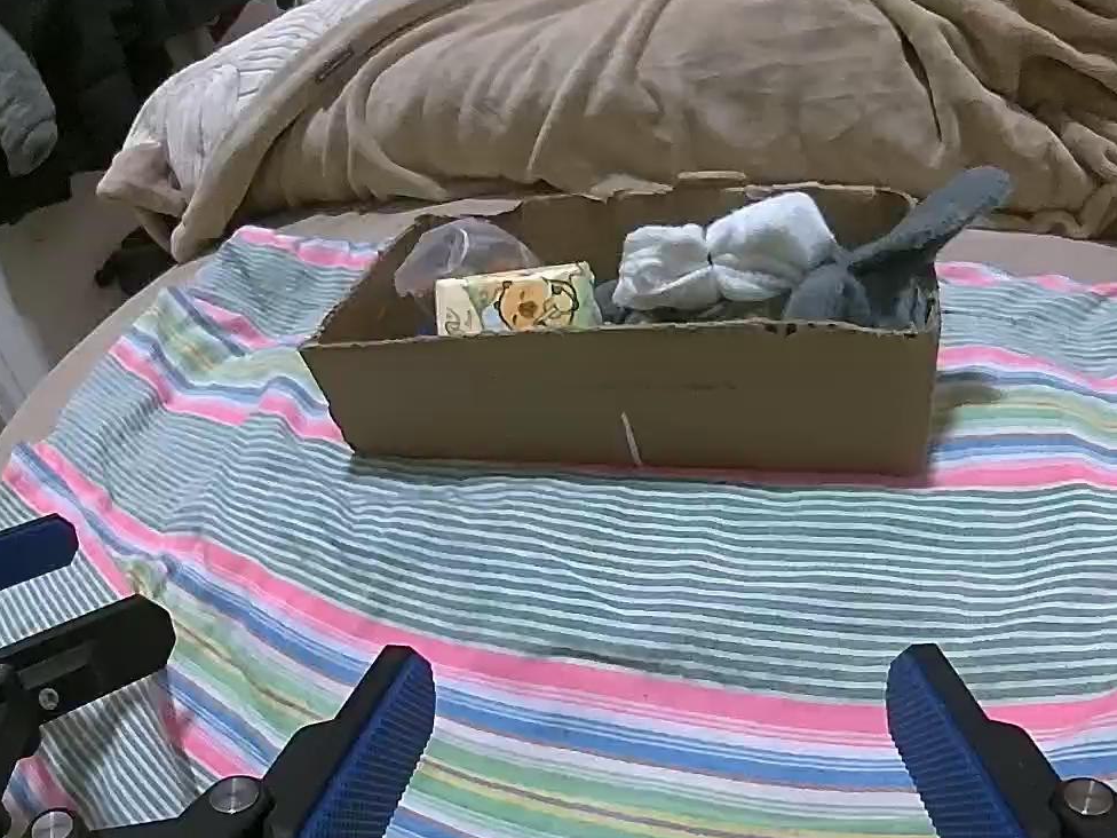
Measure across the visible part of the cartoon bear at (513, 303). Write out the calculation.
True size: about 6.5 cm
Endpoints: (433, 313), (593, 294)
Apparent size = sqrt((593 - 433)^2 + (313 - 294)^2) = 161 px
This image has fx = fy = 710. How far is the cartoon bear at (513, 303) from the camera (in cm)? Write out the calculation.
Distance from the camera = focal length * true size / apparent size = 710 * 6.5 / 161 = 28.7 cm
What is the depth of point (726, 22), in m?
0.467
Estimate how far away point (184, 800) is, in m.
0.200
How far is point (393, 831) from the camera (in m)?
0.198
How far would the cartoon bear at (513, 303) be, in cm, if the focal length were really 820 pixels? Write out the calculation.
Distance from the camera = focal length * true size / apparent size = 820 * 6.5 / 161 = 33.1 cm
